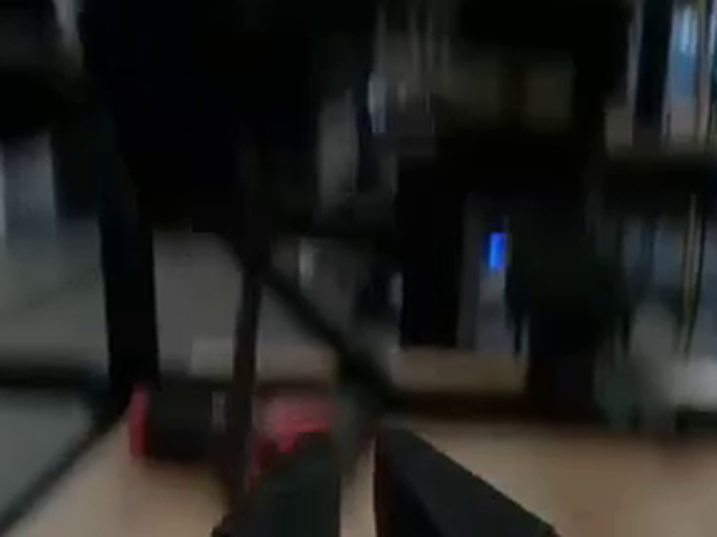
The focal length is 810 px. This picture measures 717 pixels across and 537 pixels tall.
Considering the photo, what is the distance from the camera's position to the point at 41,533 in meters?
0.469

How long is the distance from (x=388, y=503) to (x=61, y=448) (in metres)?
0.564

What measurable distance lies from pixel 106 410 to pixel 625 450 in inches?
16.40

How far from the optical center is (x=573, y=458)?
0.605 meters

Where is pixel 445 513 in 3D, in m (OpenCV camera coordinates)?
(0.008, 0.024, 0.078)

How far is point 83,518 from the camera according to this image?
1.613ft

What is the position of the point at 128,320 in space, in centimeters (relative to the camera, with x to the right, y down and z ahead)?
(-19.3, 4.4, 66.3)

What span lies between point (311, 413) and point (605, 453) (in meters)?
0.233

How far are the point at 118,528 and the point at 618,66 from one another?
405 millimetres

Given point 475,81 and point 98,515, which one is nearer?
point 475,81

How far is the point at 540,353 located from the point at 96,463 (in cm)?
35.7

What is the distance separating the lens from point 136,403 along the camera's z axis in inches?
22.48

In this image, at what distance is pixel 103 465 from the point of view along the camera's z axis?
56.6cm

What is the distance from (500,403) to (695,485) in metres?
0.159

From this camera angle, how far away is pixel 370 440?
60.2cm

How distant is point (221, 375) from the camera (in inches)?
28.29

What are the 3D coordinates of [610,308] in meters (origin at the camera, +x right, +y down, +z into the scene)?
(0.191, 0.032, 0.643)

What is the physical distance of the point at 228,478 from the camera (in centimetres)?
51.1

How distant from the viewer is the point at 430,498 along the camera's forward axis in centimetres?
8.2
